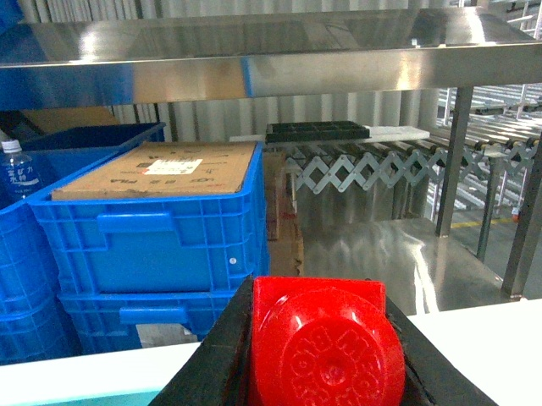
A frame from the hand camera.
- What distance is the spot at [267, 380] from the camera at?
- Roughly 6.5 cm from the viewpoint.
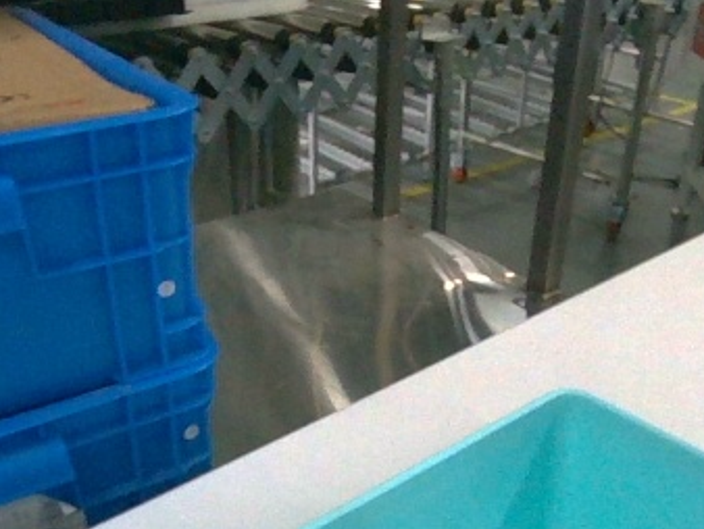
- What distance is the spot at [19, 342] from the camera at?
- Roughly 46.3 cm from the viewpoint.
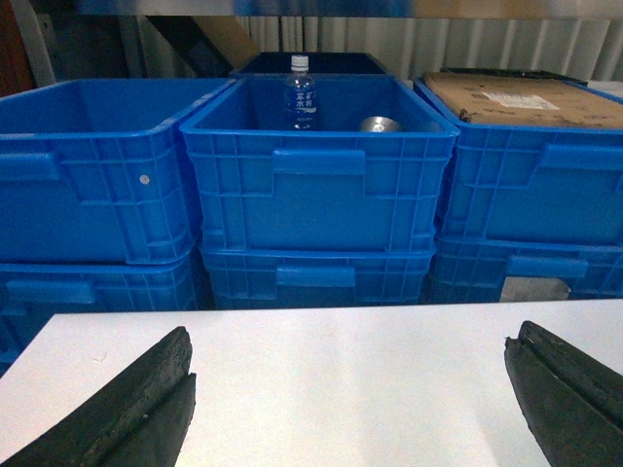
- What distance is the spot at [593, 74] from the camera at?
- Roughly 190.4 cm from the viewpoint.
